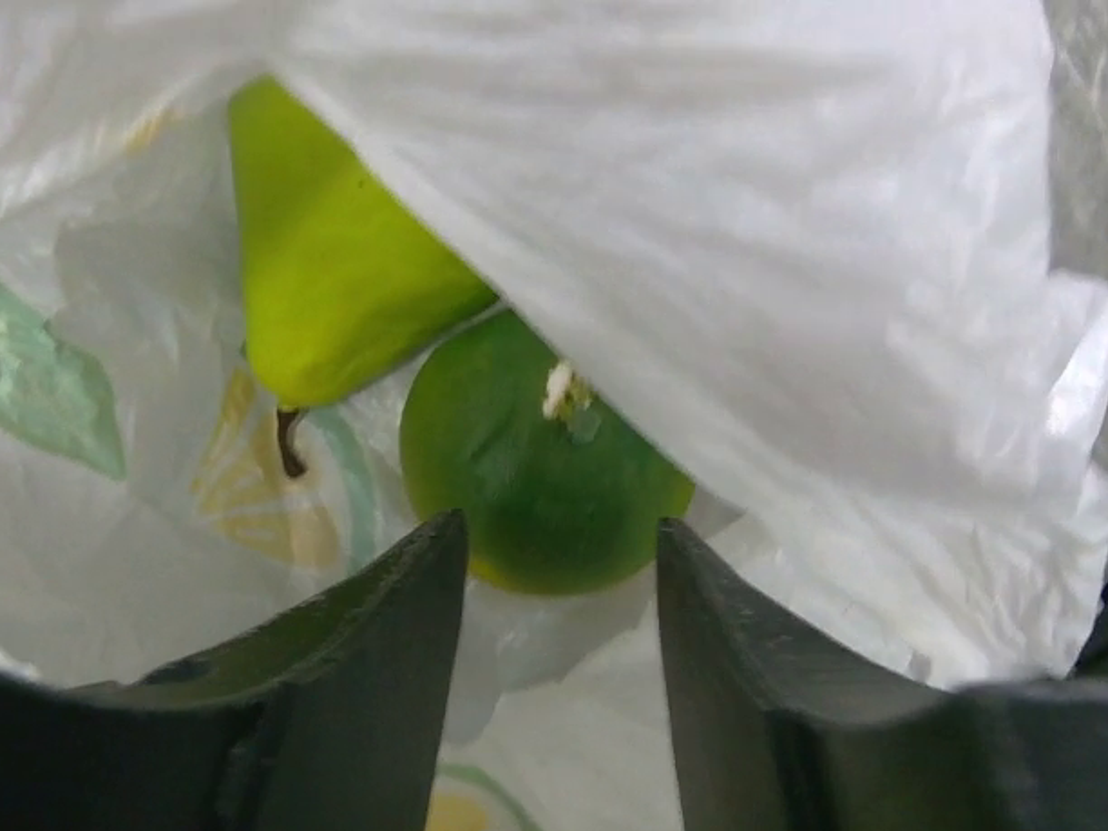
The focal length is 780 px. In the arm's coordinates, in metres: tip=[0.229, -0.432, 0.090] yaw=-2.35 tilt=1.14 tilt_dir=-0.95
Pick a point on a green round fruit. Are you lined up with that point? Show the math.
Green round fruit: pixel (542, 455)
Where the gripper would land, going straight down: (518, 543)
Offset right in the image ~ 0.002 m
Offset up in the image ~ 0.019 m
Image right, in the arm's axes = (cos(yaw), sin(yaw)) = (cos(-2.35), sin(-2.35)) = (-0.703, -0.711)
Image up, in the arm's axes = (-sin(yaw), cos(yaw)) = (0.711, -0.703)
Move = offset right * image right + offset up * image up = 0.002 * (-0.703, -0.711) + 0.019 * (0.711, -0.703) = (0.012, -0.015) m
New position = tip + move = (0.229, -0.432) + (0.012, -0.015) = (0.241, -0.447) m
Length of the move = sqrt(0.012**2 + (-0.015)**2) = 0.019 m
Lined up (within 0.02 m)? 0.019 < 0.02, so yes
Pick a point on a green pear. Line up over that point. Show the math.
Green pear: pixel (334, 254)
Where the gripper would land, going straight down: (518, 543)
Offset right in the image ~ -0.046 m
Offset up in the image ~ 0.065 m
Image right, in the arm's axes = (cos(yaw), sin(yaw)) = (cos(-2.35), sin(-2.35)) = (-0.703, -0.711)
Image up, in the arm's axes = (-sin(yaw), cos(yaw)) = (0.711, -0.703)
Move = offset right * image right + offset up * image up = -0.046 * (-0.703, -0.711) + 0.065 * (0.711, -0.703) = (0.079, -0.013) m
New position = tip + move = (0.229, -0.432) + (0.079, -0.013) = (0.308, -0.445) m
Length of the move = sqrt(0.079**2 + (-0.013)**2) = 0.080 m
Already lined up (within 0.02 m)? 0.080 >= 0.02, so no
